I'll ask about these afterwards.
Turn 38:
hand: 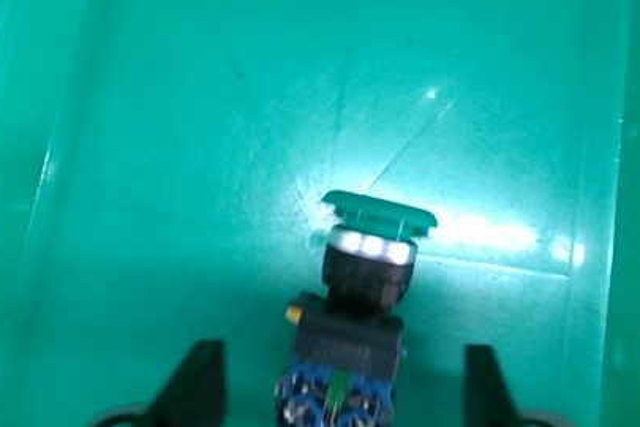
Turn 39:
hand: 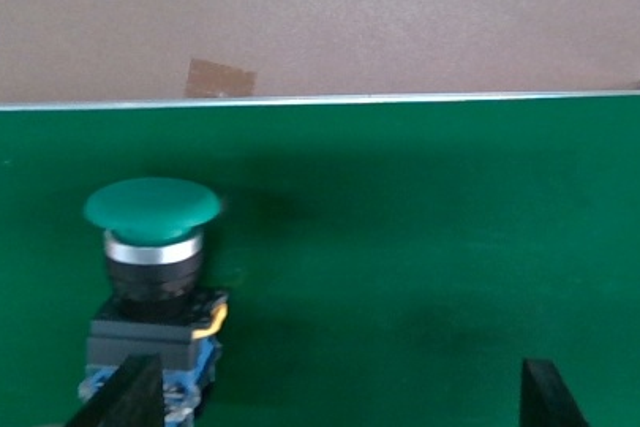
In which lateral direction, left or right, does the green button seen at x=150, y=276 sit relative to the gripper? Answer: left
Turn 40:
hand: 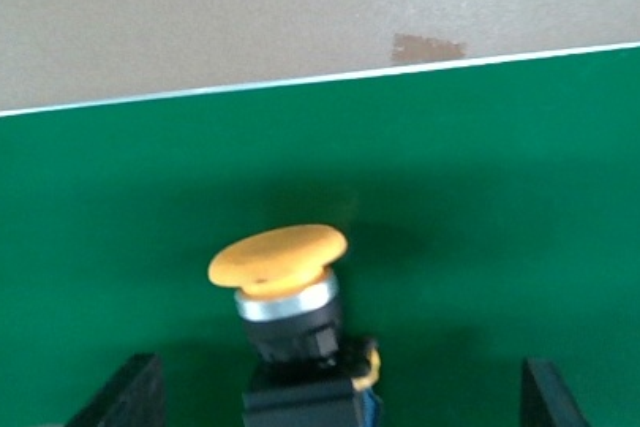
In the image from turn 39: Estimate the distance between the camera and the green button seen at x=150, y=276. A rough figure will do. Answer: ~7 inches
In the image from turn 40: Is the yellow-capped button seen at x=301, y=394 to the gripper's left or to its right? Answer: left
